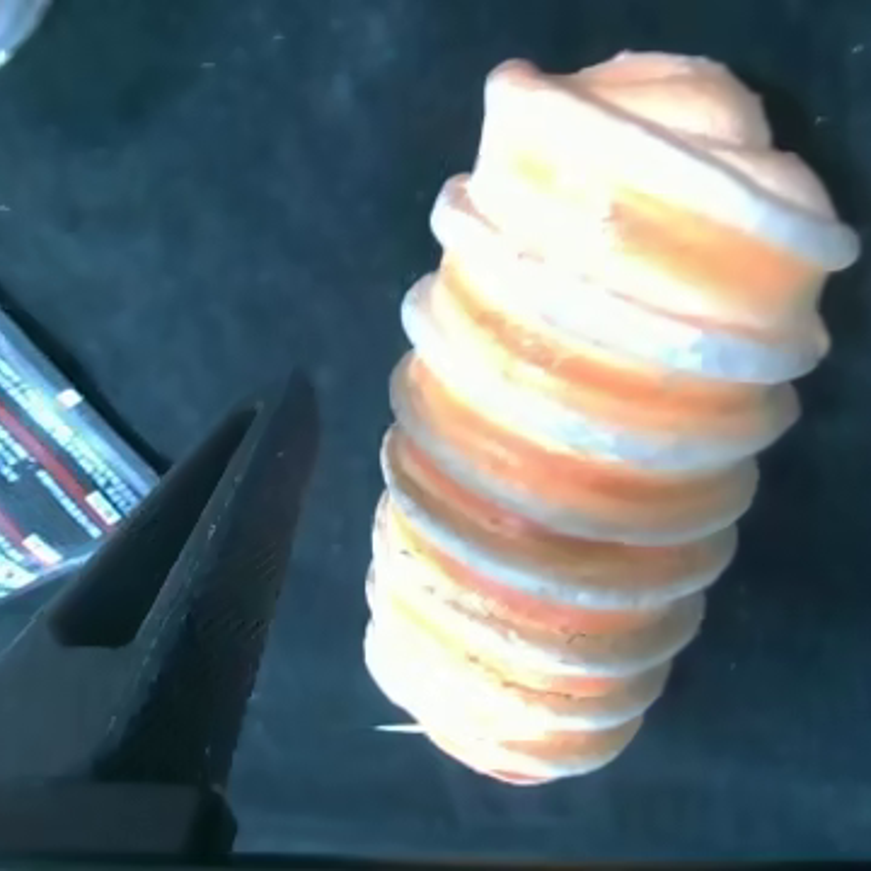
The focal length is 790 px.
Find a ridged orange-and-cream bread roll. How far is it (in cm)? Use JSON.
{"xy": [613, 322], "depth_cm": 10.1}
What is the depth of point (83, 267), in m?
0.153
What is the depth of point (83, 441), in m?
0.175
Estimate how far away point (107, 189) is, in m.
0.142
